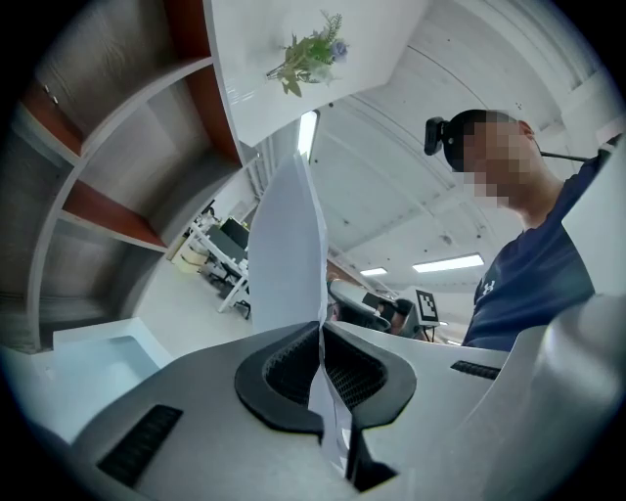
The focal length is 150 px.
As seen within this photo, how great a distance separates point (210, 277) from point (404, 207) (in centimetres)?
392.9

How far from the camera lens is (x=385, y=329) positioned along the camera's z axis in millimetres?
198

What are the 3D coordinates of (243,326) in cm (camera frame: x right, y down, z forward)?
(-119.8, 124.5, 213.3)

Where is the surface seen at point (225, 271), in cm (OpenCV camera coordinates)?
(-211.1, 49.3, 312.3)

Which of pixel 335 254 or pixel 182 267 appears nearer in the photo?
pixel 182 267

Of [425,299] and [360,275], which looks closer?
[425,299]

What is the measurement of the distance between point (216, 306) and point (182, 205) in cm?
239.4

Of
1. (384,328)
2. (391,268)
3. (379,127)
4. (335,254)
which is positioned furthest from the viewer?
(335,254)

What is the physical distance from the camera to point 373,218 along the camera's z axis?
2.746 metres

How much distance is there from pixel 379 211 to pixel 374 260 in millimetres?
1812

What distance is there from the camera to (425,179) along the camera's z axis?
4.839 feet

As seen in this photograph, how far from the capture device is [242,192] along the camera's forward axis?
422.4 cm

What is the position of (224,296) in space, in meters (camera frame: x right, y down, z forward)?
(-1.759, 0.876, 2.520)

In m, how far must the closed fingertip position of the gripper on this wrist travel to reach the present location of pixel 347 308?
0.126

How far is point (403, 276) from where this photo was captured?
11.853 feet

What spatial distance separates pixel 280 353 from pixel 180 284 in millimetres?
2634

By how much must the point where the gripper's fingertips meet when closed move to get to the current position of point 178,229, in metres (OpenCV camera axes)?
(-0.328, -0.102, 0.161)

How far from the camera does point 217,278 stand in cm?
281.4

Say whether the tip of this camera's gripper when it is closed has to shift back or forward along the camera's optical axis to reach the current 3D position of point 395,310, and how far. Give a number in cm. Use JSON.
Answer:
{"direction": "forward", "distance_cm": 10.0}

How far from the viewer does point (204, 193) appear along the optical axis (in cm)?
29.7

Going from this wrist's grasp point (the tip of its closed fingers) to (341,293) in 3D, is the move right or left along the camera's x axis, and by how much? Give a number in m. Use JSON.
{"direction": "right", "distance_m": 0.030}

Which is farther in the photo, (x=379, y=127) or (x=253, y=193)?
(x=253, y=193)

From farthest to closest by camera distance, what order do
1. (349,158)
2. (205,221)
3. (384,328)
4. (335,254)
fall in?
(335,254) > (205,221) > (349,158) > (384,328)

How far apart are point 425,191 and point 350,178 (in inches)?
46.04

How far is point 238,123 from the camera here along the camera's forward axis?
32.0 cm

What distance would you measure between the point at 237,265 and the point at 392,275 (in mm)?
3878

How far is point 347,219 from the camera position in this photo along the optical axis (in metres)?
3.293
